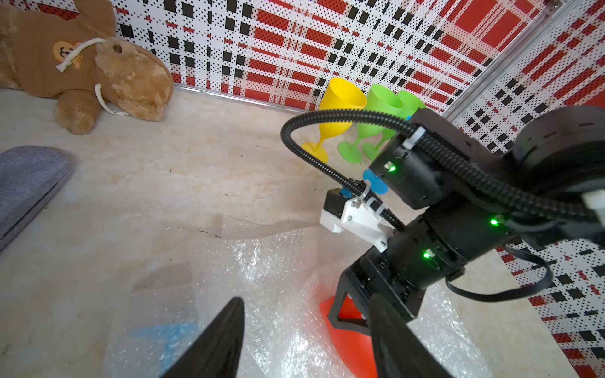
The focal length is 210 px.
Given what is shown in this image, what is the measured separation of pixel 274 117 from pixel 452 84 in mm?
599

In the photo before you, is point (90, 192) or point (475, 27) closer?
point (90, 192)

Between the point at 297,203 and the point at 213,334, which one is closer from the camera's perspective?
the point at 213,334

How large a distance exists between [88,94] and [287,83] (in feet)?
1.369

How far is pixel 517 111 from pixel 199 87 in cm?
89.2

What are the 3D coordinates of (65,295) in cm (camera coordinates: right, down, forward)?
(-27.0, 11.4, 23.8)

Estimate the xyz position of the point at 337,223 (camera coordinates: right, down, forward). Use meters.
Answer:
(0.039, 0.041, 0.253)

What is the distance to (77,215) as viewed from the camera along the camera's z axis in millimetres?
282

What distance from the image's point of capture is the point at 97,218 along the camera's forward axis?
0.948 feet

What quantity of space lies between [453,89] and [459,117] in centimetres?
10.4

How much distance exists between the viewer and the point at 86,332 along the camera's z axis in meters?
0.229

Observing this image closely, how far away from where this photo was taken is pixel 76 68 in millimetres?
324

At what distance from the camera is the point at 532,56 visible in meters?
0.591

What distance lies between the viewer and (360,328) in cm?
22.7

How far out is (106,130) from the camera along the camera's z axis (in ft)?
1.187

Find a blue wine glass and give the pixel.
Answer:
(164, 330)

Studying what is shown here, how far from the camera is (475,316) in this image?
1.429 feet

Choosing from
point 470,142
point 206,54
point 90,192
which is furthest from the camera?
point 206,54
